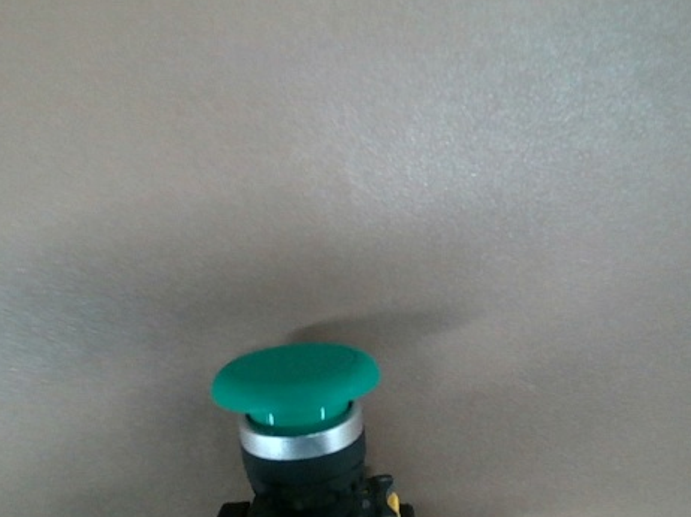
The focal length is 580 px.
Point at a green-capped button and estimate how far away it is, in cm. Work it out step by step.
Position in the image: (296, 389)
Opposite edges: (213, 389), (371, 389)
Apparent span = 371 - 213 = 158 px
Actual span ~ 3.7 cm
Depth = focal length * actual span / apparent span = 580 * 3.7 / 158 = 13.6 cm
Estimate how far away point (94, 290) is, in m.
0.156
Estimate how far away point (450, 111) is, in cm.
14.6
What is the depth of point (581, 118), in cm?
14.6
